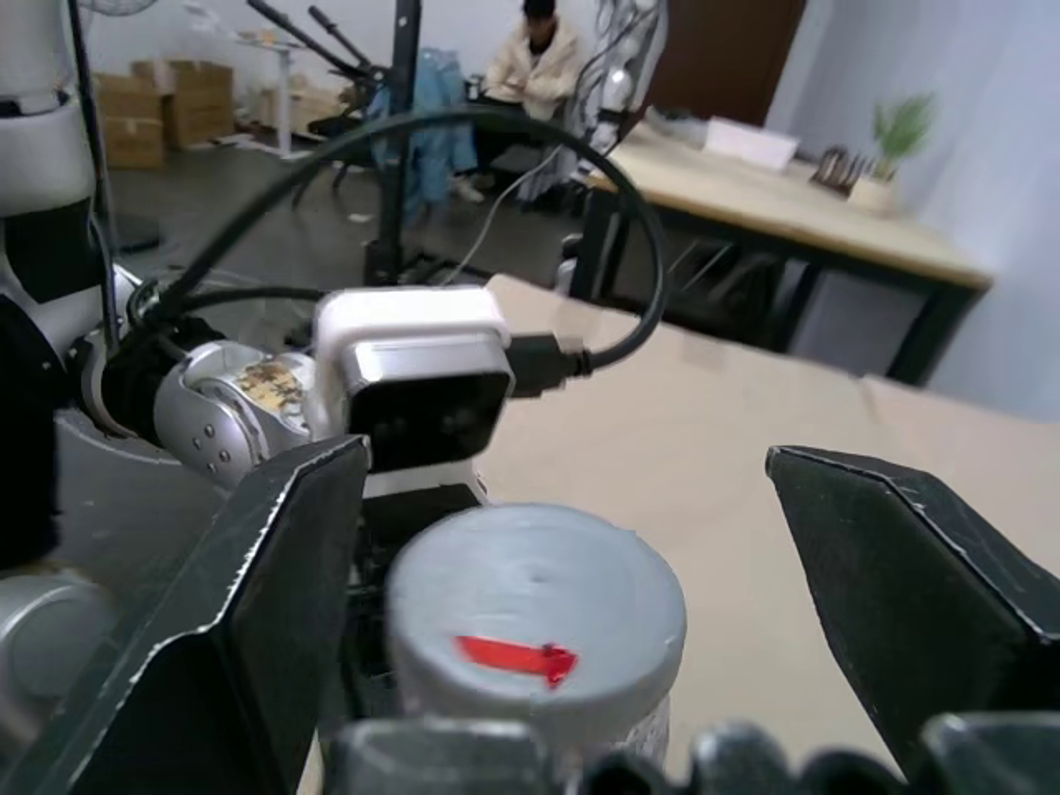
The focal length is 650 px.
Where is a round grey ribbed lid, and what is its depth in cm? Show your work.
Position in the image: (527, 575)
Endpoints: (390, 581), (680, 659)
Span in pixels = √((680 - 390)² + (659 - 581)²) = 300 px
True span ≈ 4.5 cm
Distance from the camera = focal length · true span / span in pixels = 650 · 4.5 / 300 = 9.8 cm
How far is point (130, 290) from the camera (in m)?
0.305
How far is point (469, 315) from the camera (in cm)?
16.2
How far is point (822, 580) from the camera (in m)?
0.089
